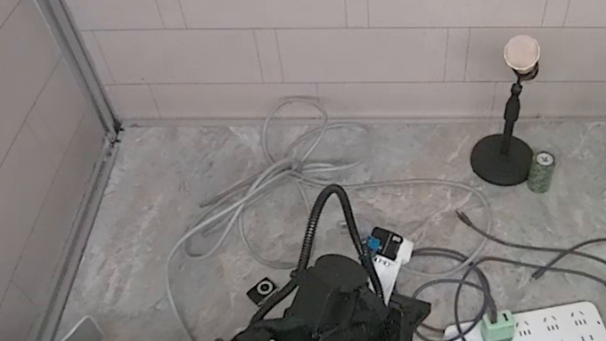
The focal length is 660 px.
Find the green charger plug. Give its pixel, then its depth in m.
(498, 331), 0.880 m
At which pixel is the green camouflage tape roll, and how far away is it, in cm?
(543, 165), 106.7 cm
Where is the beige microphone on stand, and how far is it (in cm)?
(502, 160), 113.8 cm
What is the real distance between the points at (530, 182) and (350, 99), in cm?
36.5
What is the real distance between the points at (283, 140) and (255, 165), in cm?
7.1
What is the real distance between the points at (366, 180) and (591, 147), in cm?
40.9
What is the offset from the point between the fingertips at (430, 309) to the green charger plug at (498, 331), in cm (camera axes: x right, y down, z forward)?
9.3, 4.0, 4.8
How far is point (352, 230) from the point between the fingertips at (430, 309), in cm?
17.5
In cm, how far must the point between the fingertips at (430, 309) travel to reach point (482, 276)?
19.5
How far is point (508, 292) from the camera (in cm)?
99.1
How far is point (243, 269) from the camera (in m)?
1.010
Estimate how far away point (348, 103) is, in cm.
122.2
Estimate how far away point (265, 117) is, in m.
1.174
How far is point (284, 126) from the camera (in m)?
1.198
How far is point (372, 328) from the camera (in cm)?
73.2
